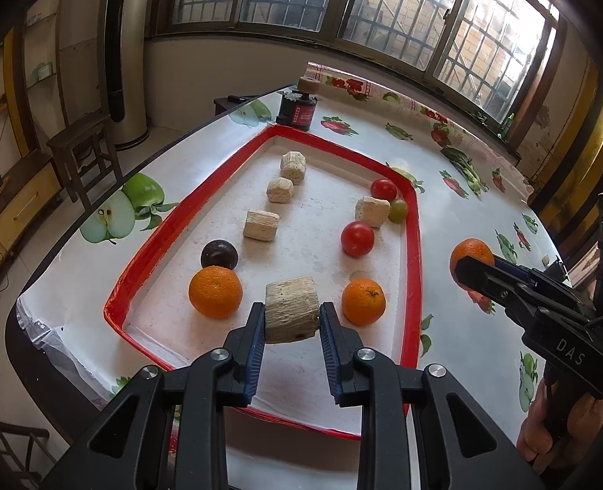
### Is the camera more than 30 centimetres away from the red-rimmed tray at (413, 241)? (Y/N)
N

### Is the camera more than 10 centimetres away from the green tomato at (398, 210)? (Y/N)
Y

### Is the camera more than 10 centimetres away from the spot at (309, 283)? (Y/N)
Y

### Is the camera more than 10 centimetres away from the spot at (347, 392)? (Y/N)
N

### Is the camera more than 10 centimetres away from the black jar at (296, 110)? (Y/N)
Y

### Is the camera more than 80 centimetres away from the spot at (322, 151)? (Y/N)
N

